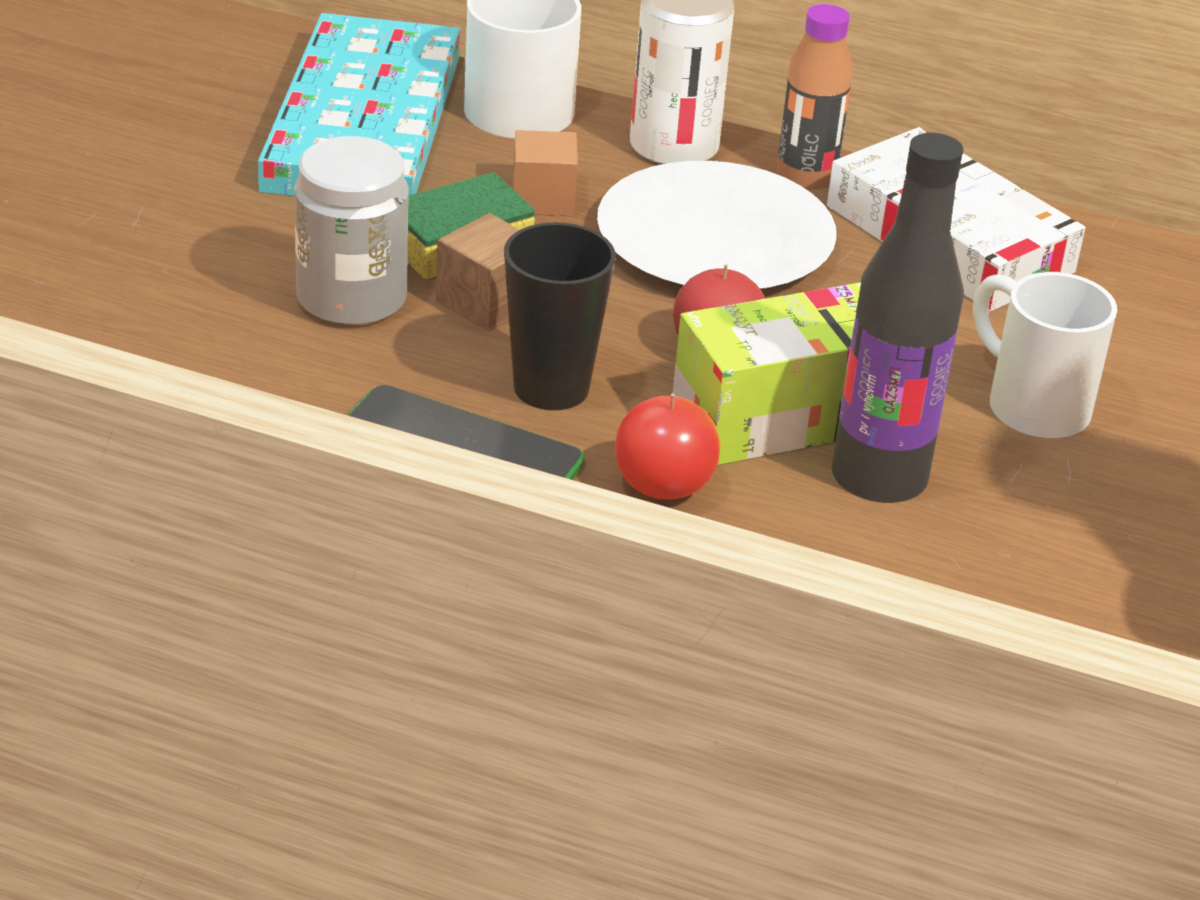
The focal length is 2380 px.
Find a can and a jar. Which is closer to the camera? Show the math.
Can: at (680, 79), depth ≈ 168.3 cm
Jar: at (351, 230), depth ≈ 149.6 cm
Depths: 149.6 < 168.3
Answer: jar
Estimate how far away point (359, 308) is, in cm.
153.3
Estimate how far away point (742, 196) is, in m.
1.692
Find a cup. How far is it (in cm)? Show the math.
Pixel: (556, 310)
Endpoints: (560, 222), (560, 409)
Apparent size = 409 - 222 = 187 px
Real size ≈ 11.6 cm
Distance = focal length * real size / apparent size = 2380 * 11.6 / 187 = 147.6 cm
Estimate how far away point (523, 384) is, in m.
1.484
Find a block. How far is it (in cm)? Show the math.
Pixel: (475, 271)
Endpoints: (468, 318), (480, 218)
Apparent size = sqrt((480 - 468)^2 + (318 - 218)^2) = 101 px
Real size ≈ 6.7 cm
Distance = focal length * real size / apparent size = 2380 * 6.7 / 101 = 157.9 cm
